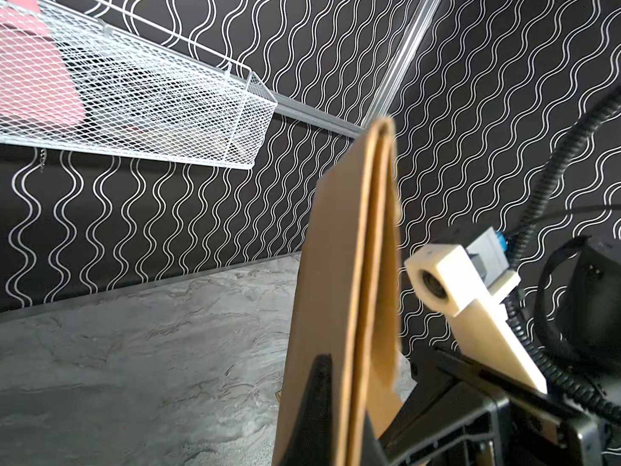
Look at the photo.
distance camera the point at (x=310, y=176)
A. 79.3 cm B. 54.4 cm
A
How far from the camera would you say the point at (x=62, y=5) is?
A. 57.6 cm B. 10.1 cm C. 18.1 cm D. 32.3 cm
D
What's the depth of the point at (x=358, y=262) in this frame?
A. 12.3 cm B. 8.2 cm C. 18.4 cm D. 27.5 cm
B
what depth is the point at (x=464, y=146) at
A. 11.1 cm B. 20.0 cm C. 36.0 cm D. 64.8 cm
D
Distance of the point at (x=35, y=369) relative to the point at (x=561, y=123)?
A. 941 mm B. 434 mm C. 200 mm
A
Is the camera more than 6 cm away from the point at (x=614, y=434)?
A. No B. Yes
B
